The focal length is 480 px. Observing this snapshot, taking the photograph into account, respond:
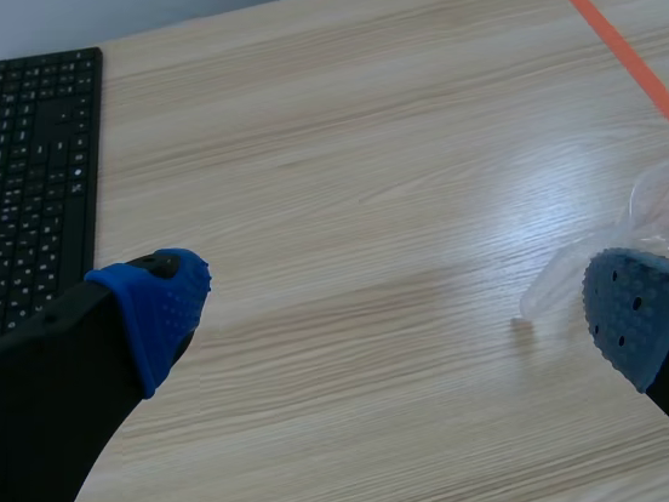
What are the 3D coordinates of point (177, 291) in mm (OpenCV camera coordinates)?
(-32, 8, 101)

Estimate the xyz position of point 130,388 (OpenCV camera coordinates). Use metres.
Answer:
(-0.039, 0.026, 0.092)

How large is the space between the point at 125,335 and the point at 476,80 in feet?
1.467

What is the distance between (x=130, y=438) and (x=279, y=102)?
32.3 cm

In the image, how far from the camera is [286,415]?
1.064 ft

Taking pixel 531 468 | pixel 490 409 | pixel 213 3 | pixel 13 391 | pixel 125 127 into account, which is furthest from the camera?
pixel 213 3

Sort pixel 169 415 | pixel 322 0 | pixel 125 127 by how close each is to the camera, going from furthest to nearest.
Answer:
pixel 322 0
pixel 125 127
pixel 169 415

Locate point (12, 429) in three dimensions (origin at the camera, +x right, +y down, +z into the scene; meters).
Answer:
(-0.043, 0.024, 0.066)

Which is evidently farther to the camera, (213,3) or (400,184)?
(213,3)

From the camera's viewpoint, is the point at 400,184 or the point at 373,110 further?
the point at 373,110

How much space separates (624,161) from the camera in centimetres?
38.8

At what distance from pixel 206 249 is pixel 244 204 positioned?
5.1 cm

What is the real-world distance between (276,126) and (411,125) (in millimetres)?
128

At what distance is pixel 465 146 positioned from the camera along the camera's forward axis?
419mm

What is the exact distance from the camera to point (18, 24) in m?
0.558

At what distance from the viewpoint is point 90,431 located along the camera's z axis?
0.268 feet

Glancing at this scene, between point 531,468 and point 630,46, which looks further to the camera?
point 630,46

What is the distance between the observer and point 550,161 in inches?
15.69

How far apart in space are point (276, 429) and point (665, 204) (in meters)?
0.345

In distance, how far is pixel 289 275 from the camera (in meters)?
0.377

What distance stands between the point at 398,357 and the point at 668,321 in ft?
0.851

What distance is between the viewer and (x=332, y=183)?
417 millimetres

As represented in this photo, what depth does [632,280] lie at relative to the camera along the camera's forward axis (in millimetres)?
90
